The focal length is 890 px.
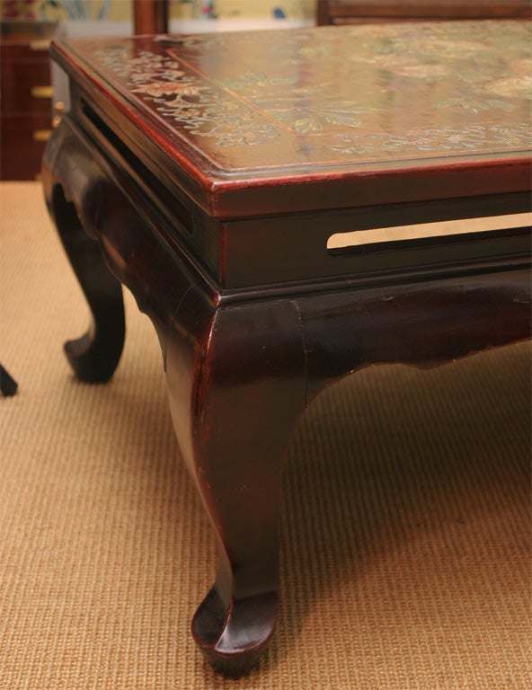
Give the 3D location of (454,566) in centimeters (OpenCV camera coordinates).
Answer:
(24, 28, 111)

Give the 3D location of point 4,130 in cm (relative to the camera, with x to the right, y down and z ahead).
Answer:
(-75, -62, 256)

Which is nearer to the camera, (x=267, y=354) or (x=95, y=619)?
(x=267, y=354)

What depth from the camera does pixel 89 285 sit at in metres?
1.43

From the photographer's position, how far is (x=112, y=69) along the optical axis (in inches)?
47.2

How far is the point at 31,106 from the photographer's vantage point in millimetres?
2537

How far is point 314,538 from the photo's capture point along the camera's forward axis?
1.16 meters

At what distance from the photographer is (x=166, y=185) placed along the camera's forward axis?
89cm

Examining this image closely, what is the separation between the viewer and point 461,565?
111 centimetres

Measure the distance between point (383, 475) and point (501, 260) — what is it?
0.49 m

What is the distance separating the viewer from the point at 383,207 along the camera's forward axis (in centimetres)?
81

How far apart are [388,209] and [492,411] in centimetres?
75

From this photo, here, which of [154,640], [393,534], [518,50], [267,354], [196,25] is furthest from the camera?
[196,25]

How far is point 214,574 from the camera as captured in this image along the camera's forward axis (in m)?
1.09

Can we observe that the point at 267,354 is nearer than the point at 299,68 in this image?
Yes

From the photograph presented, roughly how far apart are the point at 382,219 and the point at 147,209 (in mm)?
294

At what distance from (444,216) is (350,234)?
94 millimetres

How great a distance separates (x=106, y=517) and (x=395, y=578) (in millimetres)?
391

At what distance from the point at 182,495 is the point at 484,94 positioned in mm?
661

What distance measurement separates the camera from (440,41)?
146cm

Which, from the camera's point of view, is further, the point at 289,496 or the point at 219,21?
the point at 219,21

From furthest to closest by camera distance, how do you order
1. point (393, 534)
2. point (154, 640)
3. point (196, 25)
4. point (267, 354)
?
point (196, 25)
point (393, 534)
point (154, 640)
point (267, 354)

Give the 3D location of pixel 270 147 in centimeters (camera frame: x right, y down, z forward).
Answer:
(0, -18, 83)
